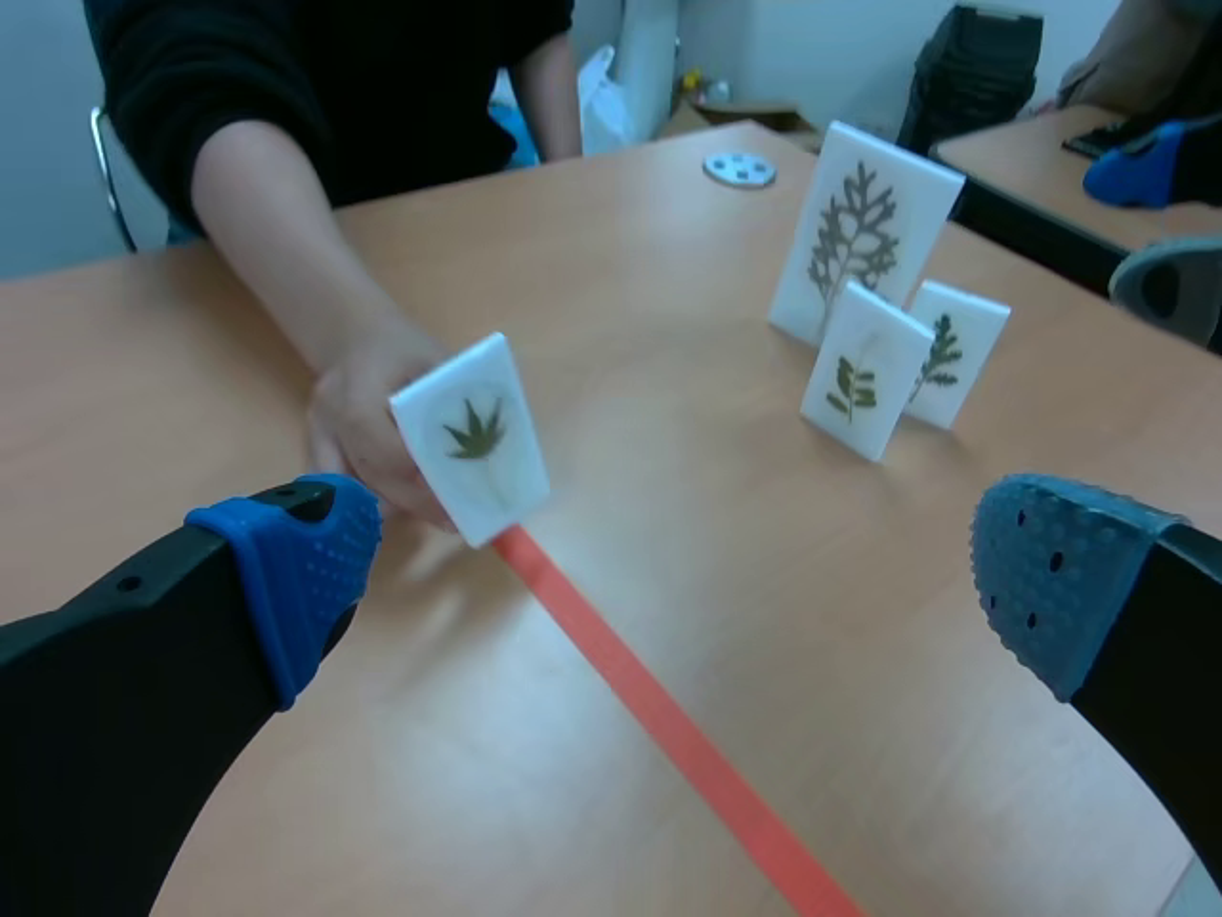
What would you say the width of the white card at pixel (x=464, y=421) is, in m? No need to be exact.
approx. 0.06 m
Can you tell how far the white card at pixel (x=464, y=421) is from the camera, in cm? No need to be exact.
approx. 33 cm
